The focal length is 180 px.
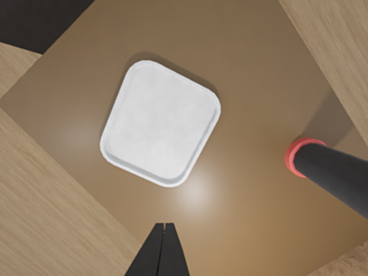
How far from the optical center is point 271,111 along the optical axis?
38.9 centimetres

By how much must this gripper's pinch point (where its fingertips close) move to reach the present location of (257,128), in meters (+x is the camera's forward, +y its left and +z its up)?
(0.269, -0.179, 0.085)

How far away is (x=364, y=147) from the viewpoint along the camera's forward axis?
1.336 feet

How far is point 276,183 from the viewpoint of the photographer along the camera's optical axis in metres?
0.428

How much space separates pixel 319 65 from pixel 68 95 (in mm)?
1532

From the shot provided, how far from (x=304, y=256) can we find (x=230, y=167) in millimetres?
331

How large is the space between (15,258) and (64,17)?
2.142 metres

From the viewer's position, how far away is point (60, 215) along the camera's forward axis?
1.515 m

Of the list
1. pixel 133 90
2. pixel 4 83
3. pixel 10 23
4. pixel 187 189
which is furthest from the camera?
pixel 4 83

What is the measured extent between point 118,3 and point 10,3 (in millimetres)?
388

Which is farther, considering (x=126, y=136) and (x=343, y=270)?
(x=343, y=270)

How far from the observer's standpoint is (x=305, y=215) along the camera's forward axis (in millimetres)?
447

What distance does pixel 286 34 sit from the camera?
35.5 centimetres

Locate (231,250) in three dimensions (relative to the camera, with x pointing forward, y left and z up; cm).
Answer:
(47.2, -12.6, -30.0)

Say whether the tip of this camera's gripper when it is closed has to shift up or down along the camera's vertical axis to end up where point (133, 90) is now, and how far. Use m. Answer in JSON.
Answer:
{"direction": "up", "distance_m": 0.165}

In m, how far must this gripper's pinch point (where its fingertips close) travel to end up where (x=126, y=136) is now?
0.302

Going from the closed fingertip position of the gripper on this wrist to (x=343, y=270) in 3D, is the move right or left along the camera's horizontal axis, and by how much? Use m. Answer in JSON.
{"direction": "right", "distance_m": 0.419}

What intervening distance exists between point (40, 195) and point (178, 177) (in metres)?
1.629

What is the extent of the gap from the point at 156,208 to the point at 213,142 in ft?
0.715

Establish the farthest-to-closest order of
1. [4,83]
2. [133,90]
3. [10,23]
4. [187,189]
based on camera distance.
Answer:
1. [4,83]
2. [10,23]
3. [187,189]
4. [133,90]

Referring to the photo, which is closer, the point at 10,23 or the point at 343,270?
the point at 343,270

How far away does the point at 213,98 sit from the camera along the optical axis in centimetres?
38.0

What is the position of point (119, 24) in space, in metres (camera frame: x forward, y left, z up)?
(0.352, 0.129, 0.226)

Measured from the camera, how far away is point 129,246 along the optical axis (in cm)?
158.6

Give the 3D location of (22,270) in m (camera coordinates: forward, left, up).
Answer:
(1.650, 1.510, -1.235)

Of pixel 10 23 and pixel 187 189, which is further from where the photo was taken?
pixel 10 23

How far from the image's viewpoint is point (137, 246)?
5.196 feet
